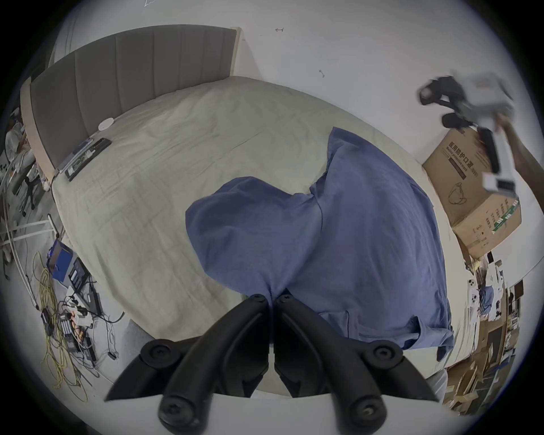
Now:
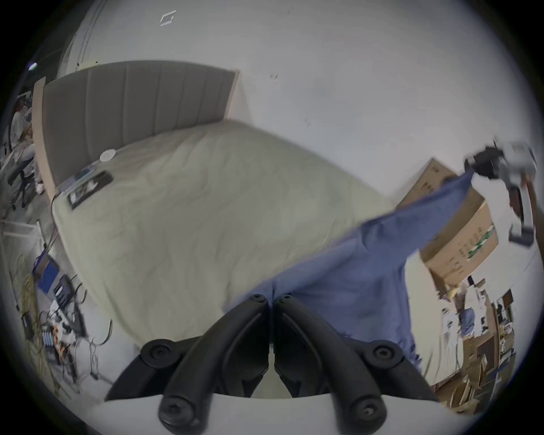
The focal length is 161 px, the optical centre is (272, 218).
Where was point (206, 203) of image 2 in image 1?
[215, 145]
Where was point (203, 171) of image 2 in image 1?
[210, 117]
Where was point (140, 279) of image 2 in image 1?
[135, 234]
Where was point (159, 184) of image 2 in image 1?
[161, 135]
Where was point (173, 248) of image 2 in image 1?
[175, 193]
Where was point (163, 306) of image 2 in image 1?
[160, 264]
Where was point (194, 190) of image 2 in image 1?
[201, 134]
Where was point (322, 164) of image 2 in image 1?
[341, 114]
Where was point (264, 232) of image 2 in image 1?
[285, 170]
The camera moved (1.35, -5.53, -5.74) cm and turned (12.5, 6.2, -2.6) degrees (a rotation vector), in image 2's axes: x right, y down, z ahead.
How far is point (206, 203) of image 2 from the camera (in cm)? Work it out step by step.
Same point in image 1: (215, 145)
Lens distortion: too large to triangulate
Depth by eye ≈ 36.7 cm
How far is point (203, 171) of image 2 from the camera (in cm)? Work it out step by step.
Same point in image 1: (210, 117)
Lens distortion: too large to triangulate
Depth by eye ≈ 45.3 cm
